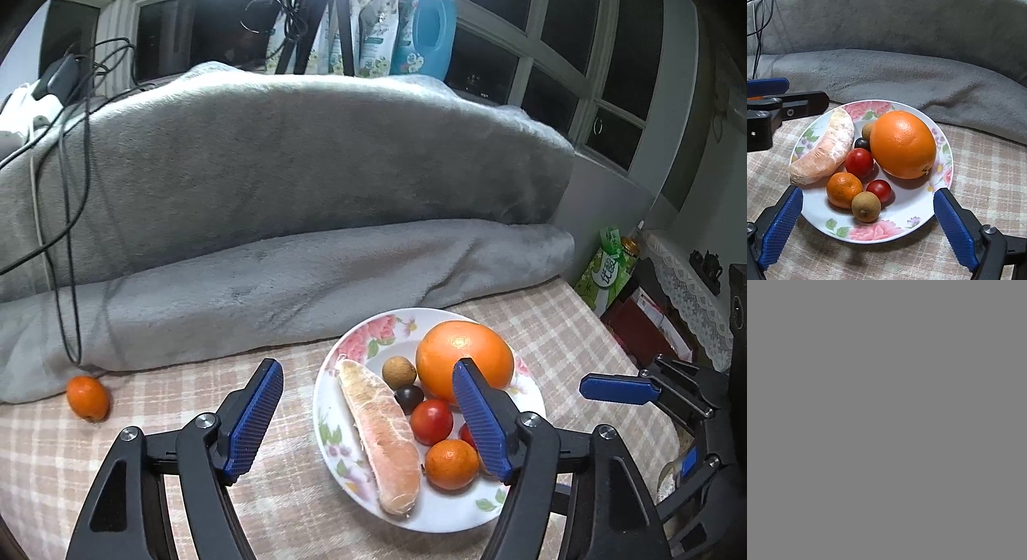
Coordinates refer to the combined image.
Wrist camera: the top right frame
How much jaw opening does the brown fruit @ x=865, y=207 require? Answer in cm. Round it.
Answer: About 3cm
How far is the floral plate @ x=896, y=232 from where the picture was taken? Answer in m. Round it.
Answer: About 0.15m
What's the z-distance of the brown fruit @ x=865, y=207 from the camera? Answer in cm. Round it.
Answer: About 16cm
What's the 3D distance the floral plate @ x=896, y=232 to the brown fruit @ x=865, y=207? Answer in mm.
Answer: About 35mm
